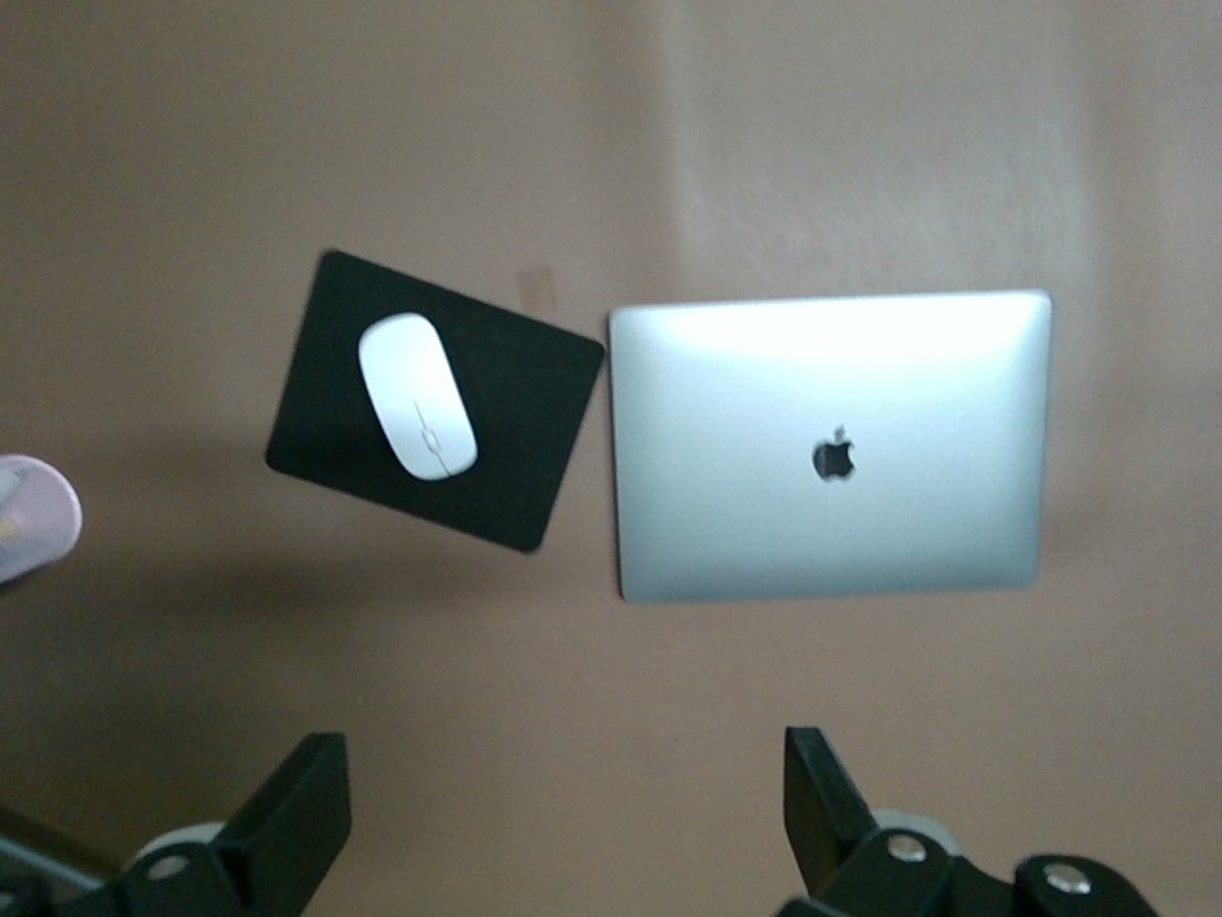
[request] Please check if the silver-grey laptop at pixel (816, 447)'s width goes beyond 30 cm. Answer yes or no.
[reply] No
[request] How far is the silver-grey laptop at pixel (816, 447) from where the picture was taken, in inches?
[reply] Roughly 20.3 in.
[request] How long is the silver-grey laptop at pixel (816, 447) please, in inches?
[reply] About 11.9 in.
